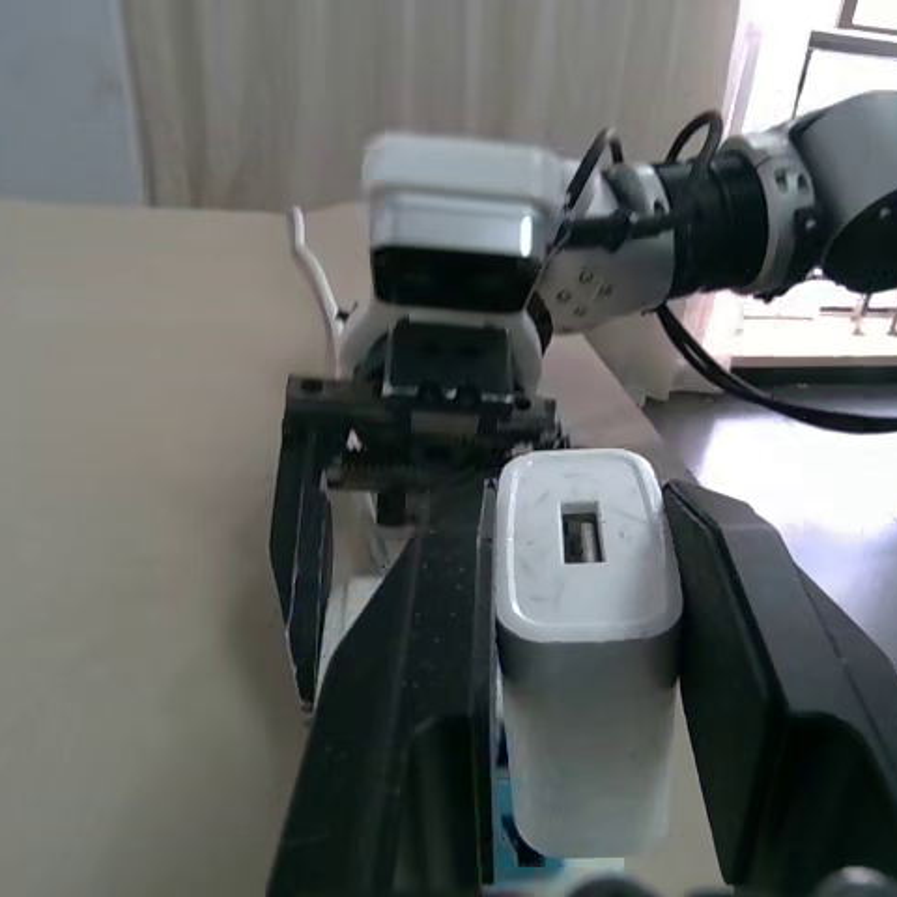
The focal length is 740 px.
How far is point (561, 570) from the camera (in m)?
0.09
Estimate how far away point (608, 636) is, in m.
0.08
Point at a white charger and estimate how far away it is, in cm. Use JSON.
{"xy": [583, 647], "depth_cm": 8.0}
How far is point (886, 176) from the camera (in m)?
0.28
